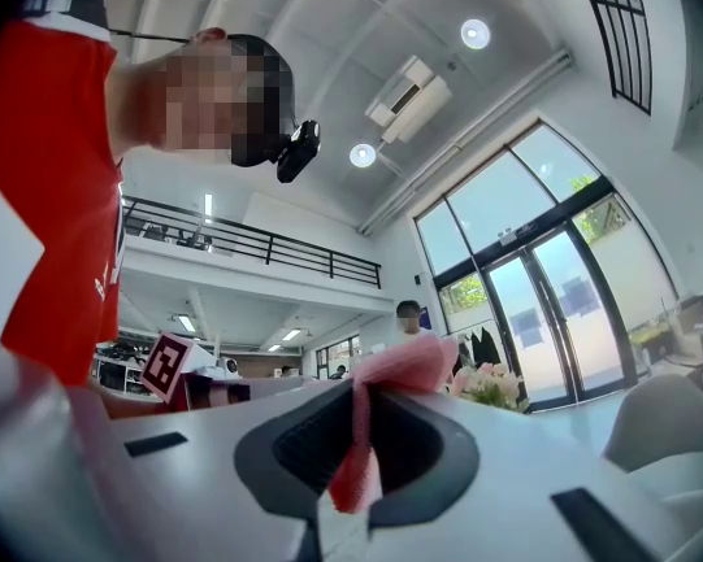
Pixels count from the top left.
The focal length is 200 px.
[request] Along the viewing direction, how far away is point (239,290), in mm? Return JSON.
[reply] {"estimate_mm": 2761}
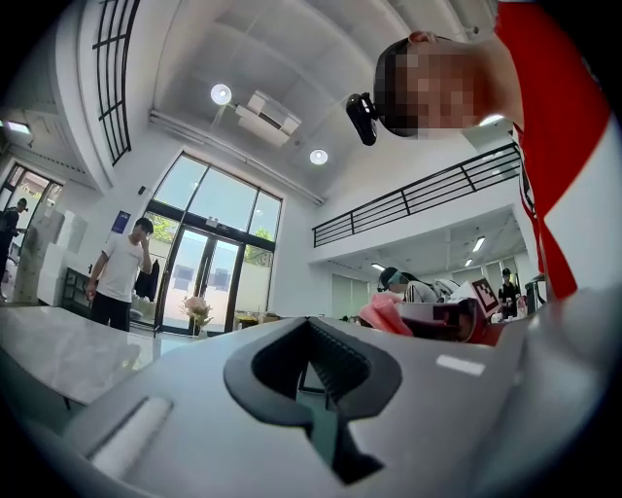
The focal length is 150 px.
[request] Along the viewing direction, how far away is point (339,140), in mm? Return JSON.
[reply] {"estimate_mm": 3986}
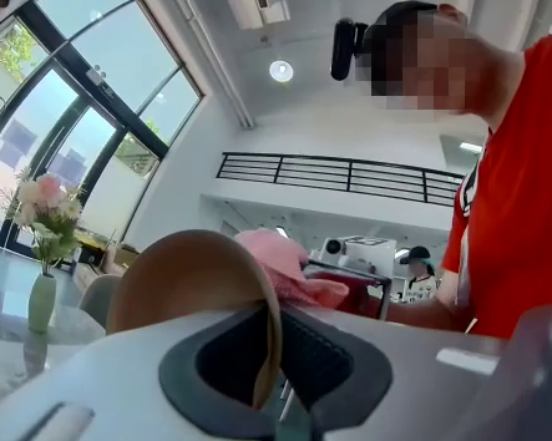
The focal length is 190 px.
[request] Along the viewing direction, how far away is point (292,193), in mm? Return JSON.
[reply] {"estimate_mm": 3574}
